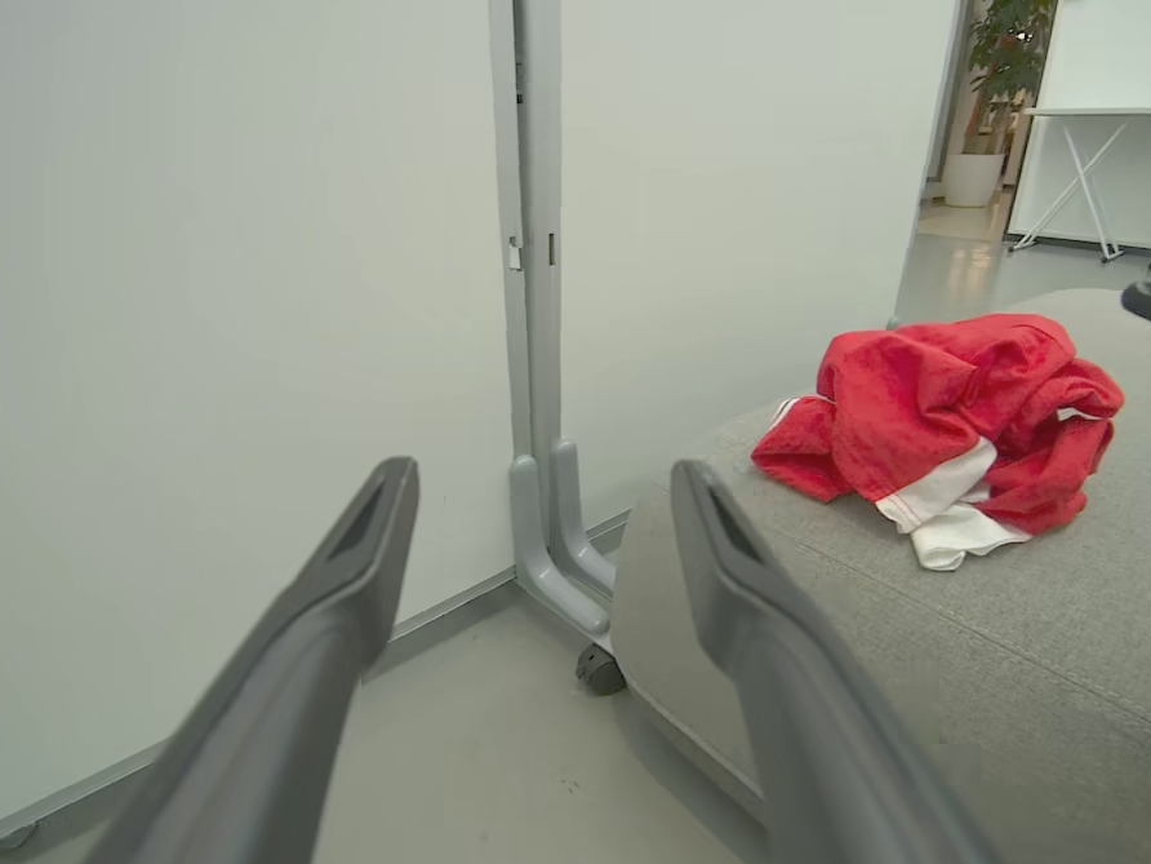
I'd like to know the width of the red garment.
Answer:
0.131m.
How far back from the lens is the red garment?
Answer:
0.392m.
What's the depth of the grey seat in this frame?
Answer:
0.318m.
